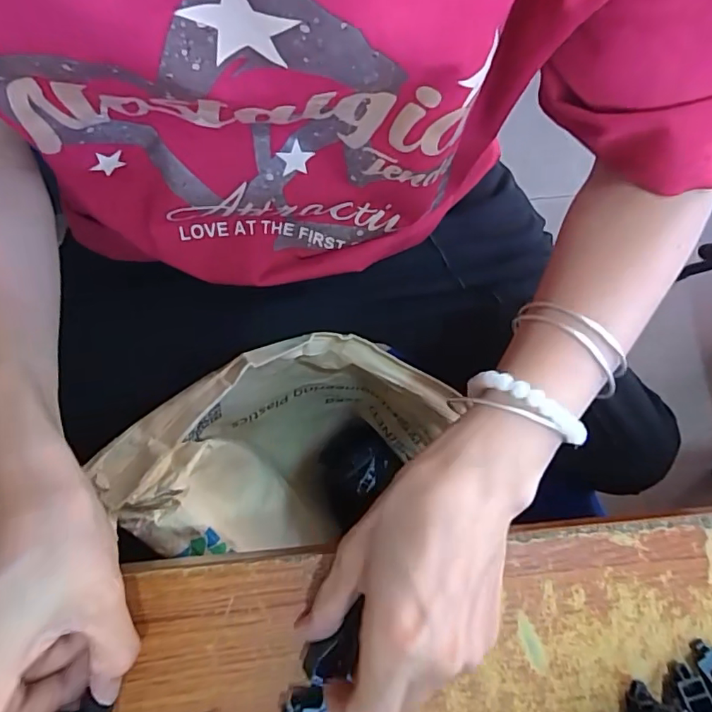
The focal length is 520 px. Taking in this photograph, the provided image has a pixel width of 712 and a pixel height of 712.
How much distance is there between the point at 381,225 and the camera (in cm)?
33.9

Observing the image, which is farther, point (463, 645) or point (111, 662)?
point (111, 662)

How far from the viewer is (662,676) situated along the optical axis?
25.1cm

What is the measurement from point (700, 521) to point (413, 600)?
0.570 ft

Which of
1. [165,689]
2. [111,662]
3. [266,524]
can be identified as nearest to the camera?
[111,662]

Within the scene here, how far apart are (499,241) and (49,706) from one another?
39.8 centimetres

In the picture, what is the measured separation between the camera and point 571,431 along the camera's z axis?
0.778ft

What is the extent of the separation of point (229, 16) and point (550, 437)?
0.212 meters

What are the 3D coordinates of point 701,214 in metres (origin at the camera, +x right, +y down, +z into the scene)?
(0.168, -0.069, 0.248)

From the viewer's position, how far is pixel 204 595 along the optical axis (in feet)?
0.862

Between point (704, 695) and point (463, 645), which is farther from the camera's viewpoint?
point (704, 695)

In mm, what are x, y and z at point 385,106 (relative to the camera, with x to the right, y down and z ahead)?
(14, -115, 237)

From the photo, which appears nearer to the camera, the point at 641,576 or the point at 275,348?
the point at 641,576

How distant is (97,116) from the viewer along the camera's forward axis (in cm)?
26.1

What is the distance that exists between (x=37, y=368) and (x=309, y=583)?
0.565 ft

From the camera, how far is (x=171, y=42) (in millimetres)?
185

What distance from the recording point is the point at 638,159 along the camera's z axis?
23.9cm

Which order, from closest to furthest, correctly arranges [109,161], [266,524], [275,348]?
1. [109,161]
2. [275,348]
3. [266,524]

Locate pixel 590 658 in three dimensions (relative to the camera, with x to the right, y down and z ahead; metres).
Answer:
(0.116, 0.149, 0.254)

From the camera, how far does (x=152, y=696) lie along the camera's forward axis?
25.1 centimetres

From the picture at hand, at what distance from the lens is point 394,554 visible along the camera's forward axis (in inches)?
8.11

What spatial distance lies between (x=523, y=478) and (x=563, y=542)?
2.56 inches

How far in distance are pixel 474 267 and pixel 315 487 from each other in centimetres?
38.0
